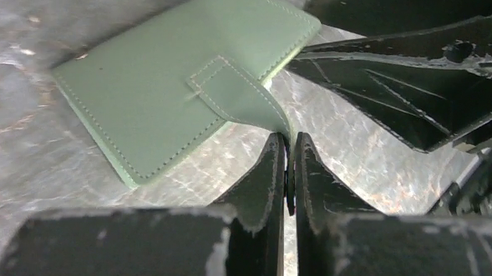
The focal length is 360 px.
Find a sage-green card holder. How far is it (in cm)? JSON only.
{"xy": [168, 81], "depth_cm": 15.7}
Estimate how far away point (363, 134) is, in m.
0.312
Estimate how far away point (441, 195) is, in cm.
39.4
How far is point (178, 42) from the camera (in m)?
0.171
